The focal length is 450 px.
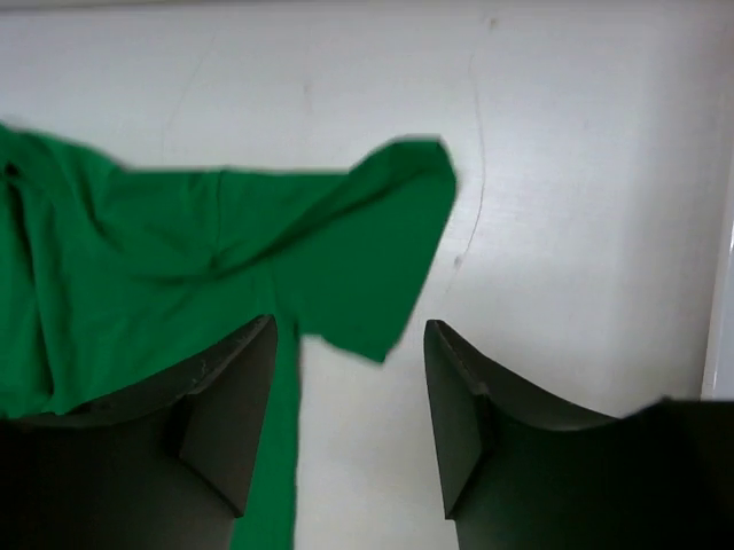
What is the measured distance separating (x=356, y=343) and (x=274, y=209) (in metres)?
0.117

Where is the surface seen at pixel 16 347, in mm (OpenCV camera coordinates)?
(-316, 59, 400)

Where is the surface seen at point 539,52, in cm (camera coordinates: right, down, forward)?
(11.2, -14.9, 28.9)

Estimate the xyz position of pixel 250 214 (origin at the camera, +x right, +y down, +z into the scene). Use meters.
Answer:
(-0.089, -0.051, 0.341)

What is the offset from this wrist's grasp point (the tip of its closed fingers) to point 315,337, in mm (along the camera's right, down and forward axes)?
(-31, 23, 173)

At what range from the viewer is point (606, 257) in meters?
0.273

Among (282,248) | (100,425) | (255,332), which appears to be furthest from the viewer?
(282,248)

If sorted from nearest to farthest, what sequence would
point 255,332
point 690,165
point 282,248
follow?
point 255,332
point 690,165
point 282,248

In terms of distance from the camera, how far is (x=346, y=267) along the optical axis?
31.9 centimetres

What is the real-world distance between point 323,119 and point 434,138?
84mm

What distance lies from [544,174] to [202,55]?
0.283 metres

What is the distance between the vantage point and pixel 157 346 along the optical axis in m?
0.359

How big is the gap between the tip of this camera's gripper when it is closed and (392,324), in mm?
160

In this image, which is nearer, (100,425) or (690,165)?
(100,425)

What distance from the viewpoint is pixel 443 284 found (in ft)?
0.983

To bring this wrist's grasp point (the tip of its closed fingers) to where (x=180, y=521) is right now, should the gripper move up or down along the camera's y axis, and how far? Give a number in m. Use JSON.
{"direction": "down", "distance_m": 0.026}

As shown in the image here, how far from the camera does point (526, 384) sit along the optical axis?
94 millimetres

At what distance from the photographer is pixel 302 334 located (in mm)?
326

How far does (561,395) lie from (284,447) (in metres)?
0.192

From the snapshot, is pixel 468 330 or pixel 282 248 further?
pixel 282 248

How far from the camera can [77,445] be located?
49mm

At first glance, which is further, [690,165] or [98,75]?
[98,75]

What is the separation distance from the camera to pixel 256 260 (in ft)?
1.117

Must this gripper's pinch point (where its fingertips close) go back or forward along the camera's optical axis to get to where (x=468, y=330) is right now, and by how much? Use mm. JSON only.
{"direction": "forward", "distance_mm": 144}

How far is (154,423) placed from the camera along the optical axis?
0.068 m

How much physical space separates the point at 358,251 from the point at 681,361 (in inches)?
8.27

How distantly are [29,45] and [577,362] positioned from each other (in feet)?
1.763
